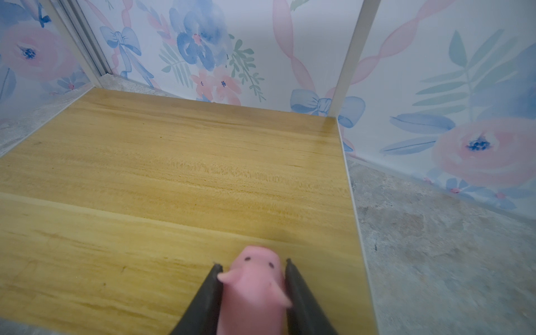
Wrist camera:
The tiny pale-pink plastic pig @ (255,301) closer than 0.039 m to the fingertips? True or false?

True

